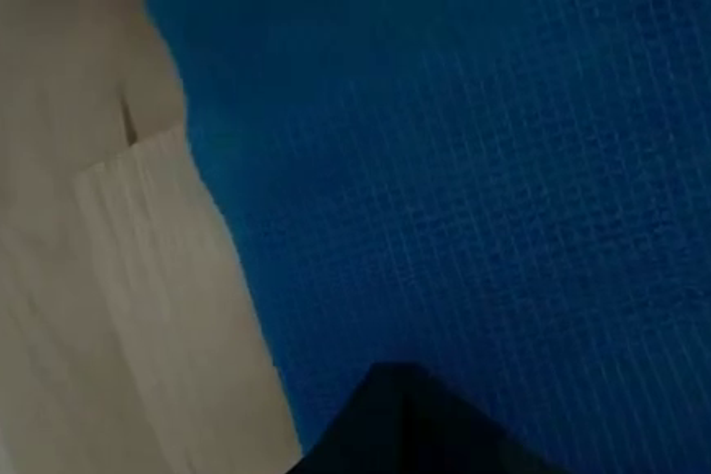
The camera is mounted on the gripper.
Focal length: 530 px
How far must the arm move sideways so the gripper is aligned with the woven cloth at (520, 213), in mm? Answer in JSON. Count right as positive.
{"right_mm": 22}

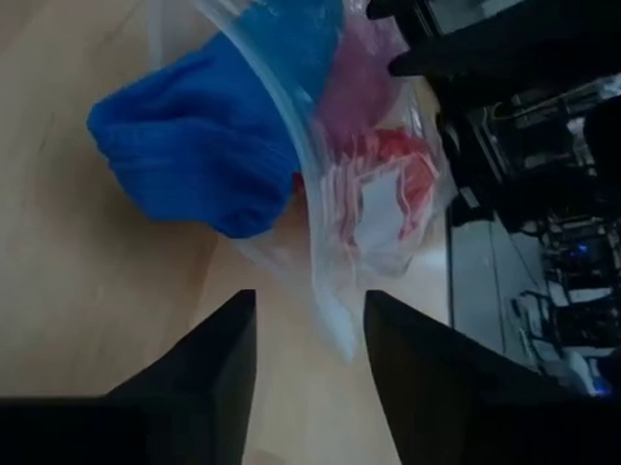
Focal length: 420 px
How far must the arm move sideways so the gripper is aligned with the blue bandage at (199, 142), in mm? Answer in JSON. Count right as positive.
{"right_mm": -29}

